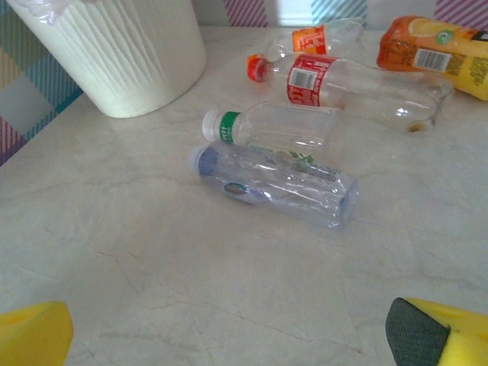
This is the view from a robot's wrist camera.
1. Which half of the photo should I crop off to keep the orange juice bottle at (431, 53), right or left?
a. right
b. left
b
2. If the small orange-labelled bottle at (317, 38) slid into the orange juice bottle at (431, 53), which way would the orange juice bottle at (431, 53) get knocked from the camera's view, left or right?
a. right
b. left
a
